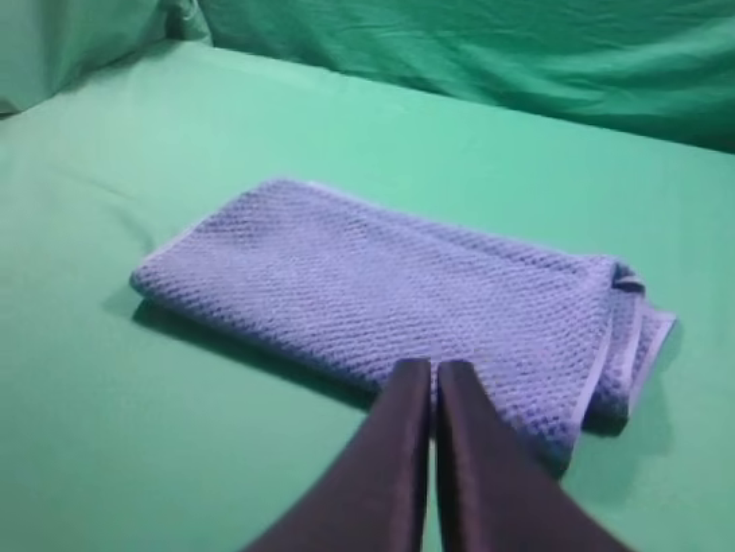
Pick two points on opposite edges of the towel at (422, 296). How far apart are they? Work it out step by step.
Actual size ≈ 41.1 cm
Opposite edges: (215, 213), (641, 385)
Size in pixels = √((641 - 215)² + (385 - 213)²) = 459 px
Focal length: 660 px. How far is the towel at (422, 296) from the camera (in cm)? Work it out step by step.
Depth = focal length · actual size / size in pixels = 660 · 41.1 / 459 = 59.1 cm
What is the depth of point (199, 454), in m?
0.475
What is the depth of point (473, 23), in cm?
87.4
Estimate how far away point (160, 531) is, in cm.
43.0
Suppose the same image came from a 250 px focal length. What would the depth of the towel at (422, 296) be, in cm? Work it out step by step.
Depth = focal length · actual size / size in pixels = 250 · 41.1 / 459 = 22.4 cm
